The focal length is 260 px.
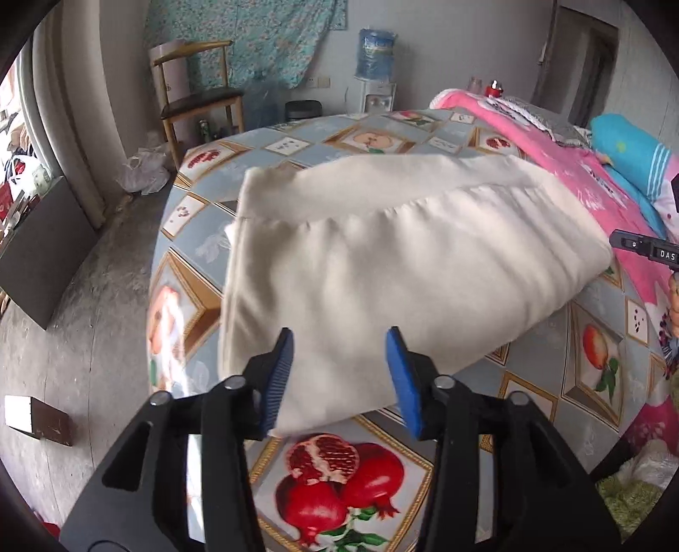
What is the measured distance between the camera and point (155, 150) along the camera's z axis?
1055mm

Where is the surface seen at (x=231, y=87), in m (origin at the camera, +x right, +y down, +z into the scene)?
(-0.576, -0.959, 1.032)

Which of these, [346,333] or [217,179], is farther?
[217,179]

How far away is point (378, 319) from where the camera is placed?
16.2 cm

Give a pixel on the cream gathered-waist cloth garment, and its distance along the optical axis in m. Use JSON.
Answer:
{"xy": [382, 272], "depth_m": 0.190}

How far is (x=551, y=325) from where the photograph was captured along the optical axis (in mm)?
189

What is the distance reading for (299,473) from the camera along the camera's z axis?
0.412ft

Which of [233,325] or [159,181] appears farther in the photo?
[159,181]

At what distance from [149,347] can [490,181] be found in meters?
0.444

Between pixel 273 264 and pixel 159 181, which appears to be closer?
pixel 273 264

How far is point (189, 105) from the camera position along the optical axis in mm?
870

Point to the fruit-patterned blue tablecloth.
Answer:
[594,382]

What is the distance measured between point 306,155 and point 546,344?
394mm

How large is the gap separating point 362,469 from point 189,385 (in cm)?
13.5

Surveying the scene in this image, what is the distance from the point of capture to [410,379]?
0.081 meters

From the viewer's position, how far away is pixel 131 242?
0.871 metres

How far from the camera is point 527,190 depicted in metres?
0.279

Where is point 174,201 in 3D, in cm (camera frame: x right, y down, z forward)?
(-24.2, -9.9, 31.4)

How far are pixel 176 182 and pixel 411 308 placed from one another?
40.2 cm
